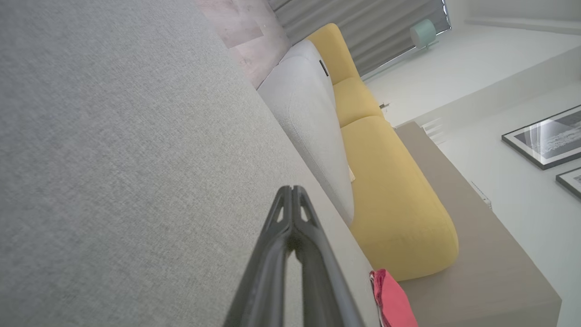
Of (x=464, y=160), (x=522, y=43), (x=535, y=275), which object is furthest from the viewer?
(x=522, y=43)

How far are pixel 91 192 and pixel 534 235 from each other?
5.390 feet

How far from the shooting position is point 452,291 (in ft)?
2.742

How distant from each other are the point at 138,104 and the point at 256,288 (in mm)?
182

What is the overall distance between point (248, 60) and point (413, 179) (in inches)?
49.14

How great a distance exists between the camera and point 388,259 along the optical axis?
34.11 inches

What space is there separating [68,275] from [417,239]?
36.90 inches

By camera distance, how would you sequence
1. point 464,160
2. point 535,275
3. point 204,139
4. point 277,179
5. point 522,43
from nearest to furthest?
point 204,139, point 277,179, point 535,275, point 464,160, point 522,43

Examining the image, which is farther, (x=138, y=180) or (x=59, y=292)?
(x=138, y=180)

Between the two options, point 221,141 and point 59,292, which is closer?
point 59,292

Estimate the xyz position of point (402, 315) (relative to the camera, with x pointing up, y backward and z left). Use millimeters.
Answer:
(-366, -512, -269)

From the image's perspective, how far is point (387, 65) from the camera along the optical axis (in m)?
3.352

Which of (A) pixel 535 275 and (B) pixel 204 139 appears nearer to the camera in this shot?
(B) pixel 204 139

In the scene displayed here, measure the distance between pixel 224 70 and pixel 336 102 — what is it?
2038 millimetres

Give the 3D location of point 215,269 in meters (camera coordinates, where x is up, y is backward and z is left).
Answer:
(-0.086, -0.176, 0.061)

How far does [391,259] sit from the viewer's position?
86.4 cm

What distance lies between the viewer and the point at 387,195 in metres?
0.989

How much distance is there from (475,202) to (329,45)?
2.268 metres

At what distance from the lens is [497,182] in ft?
4.464

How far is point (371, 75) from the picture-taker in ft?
11.067

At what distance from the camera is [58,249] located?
0.106 metres

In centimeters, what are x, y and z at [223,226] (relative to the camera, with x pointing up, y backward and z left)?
(-5.7, -20.0, 6.0)

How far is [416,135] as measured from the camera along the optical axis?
5.715ft
